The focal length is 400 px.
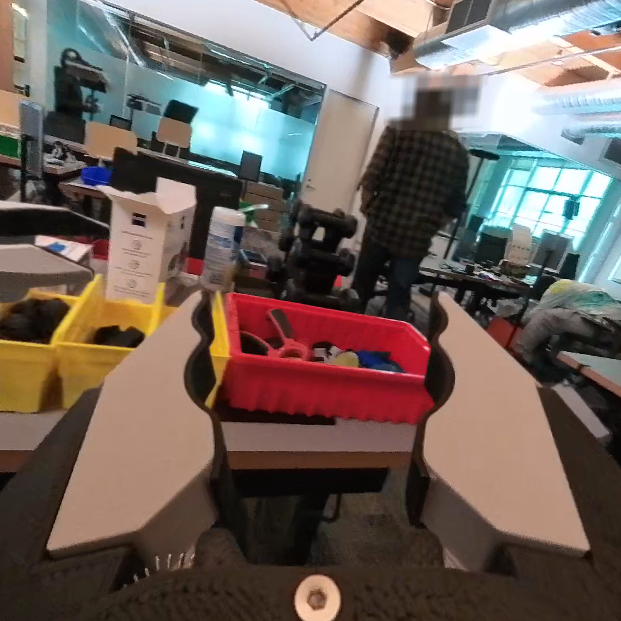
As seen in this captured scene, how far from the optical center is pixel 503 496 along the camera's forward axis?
6.4cm

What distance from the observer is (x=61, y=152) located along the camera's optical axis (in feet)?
9.129

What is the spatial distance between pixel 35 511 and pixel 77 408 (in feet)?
0.079

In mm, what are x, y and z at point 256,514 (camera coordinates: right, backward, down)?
(-181, -1330, 712)

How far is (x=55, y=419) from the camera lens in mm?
500

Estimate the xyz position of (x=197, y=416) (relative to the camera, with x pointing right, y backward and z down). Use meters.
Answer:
(-0.023, -0.082, 0.023)

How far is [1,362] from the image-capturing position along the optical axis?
461 millimetres

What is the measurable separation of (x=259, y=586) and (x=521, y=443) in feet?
0.176

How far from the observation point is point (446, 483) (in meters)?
0.067

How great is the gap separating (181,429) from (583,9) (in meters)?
3.853

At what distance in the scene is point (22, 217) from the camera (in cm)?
22.9

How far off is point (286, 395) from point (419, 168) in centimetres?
176.1

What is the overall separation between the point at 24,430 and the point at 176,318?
18.98 inches

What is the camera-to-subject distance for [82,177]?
2.568 metres

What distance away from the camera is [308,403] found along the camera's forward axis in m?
0.627

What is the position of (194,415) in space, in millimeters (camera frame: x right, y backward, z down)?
(-24, -83, 23)

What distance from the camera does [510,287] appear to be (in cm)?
358.6
